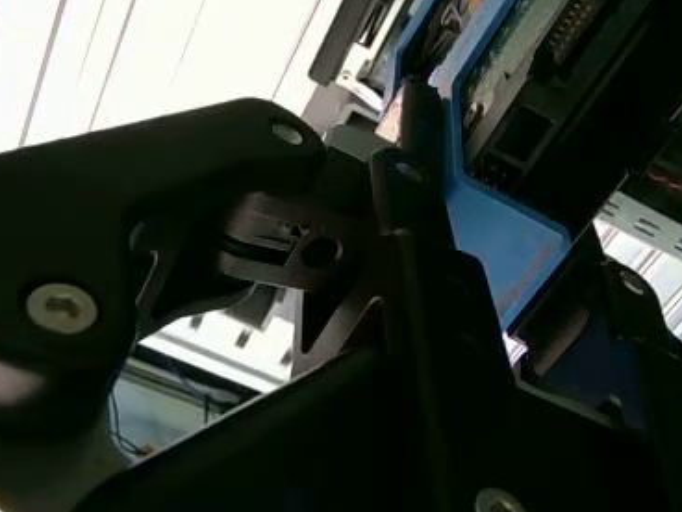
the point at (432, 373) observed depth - 7.7 centimeters.
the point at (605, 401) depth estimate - 10.1 centimeters.
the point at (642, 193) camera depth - 31.5 centimeters.
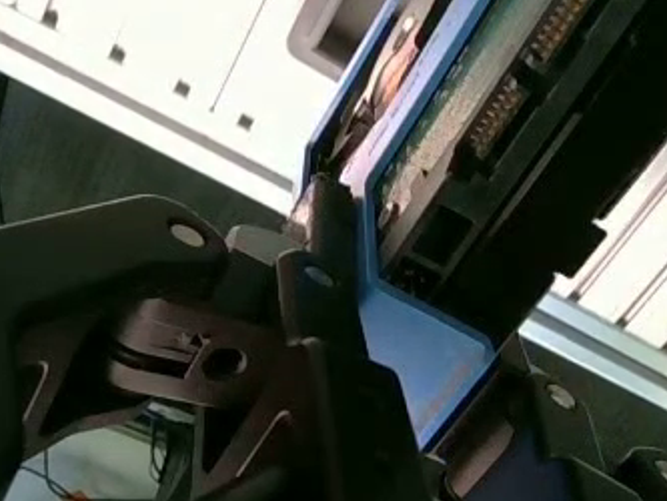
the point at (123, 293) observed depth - 9.8 centimeters.
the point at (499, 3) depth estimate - 13.8 centimeters.
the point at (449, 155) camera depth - 12.7 centimeters.
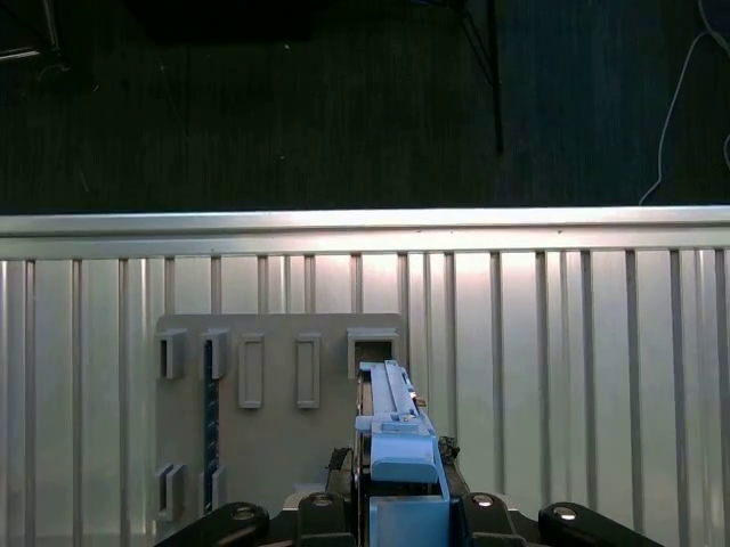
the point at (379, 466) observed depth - 12.0 centimeters.
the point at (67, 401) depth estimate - 37.6 centimeters.
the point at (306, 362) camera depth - 36.5 centimeters.
